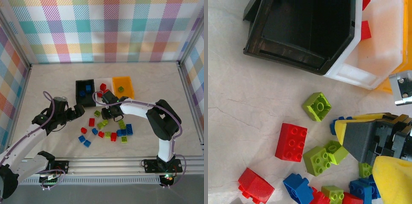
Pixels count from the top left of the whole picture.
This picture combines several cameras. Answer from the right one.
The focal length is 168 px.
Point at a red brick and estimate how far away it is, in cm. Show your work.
Position in the image: (291, 142)
Endpoints: (287, 160), (295, 125)
Span in the image = √((295 − 287)² + (160 − 125)²) = 36 px
Actual span ≈ 4.7 cm
Distance from the camera = focal length × actual span / span in the image = 168 × 4.7 / 36 = 21.9 cm
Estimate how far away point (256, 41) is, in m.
0.178
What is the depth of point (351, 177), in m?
0.312
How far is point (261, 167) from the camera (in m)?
0.220
